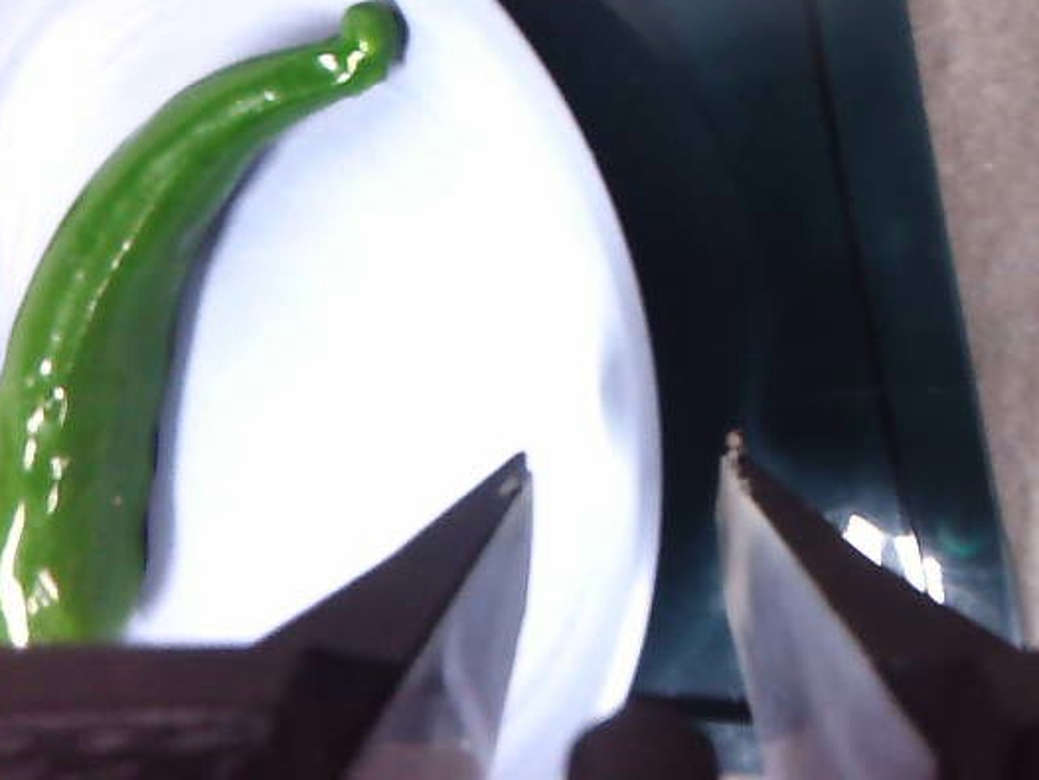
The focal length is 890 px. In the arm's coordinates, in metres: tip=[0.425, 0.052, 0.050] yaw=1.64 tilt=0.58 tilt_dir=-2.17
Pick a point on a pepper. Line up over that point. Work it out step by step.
Pepper: at (79, 393)
Going straight down, the gripper lands at: (666, 500)
Gap right in the image ~ -0.123 m
Gap up in the image ~ 0.009 m
Image right, in the arm's axes = (cos(yaw), sin(yaw)) = (cos(1.64), sin(1.64)) = (-0.069, 0.998)
Image up, in the arm's axes = (-sin(yaw), cos(yaw)) = (-0.998, -0.069)
Move = gap right * image right + gap up * image up = -0.123 * (-0.069, 0.998) + 0.009 * (-0.998, -0.069) = (0.000, -0.123) m
Target = tip + move = (0.425, 0.052) + (0.000, -0.123) = (0.425, -0.071) m
Length of the move = sqrt(0.000**2 + (-0.123)**2) = 0.123 m
Lined up already (within 0.02 m)? 0.123 >= 0.02, so no
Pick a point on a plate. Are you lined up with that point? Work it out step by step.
Plate: at (417, 314)
Going straight down, the gripper lands at: (666, 500)
Gap right in the image ~ -0.058 m
Gap up in the image ~ 0.026 m
Image right, in the arm's axes = (cos(yaw), sin(yaw)) = (cos(1.64), sin(1.64)) = (-0.069, 0.998)
Image up, in the arm's axes = (-sin(yaw), cos(yaw)) = (-0.998, -0.069)
Move = gap right * image right + gap up * image up = -0.058 * (-0.069, 0.998) + 0.026 * (-0.998, -0.069) = (-0.022, -0.060) m
Target = tip + move = (0.425, 0.052) + (-0.022, -0.060) = (0.403, -0.008) m
Length of the move = sqrt((-0.022)**2 + (-0.060)**2) = 0.064 m
Lined up (within 0.02 m)? 0.064 >= 0.02, so no
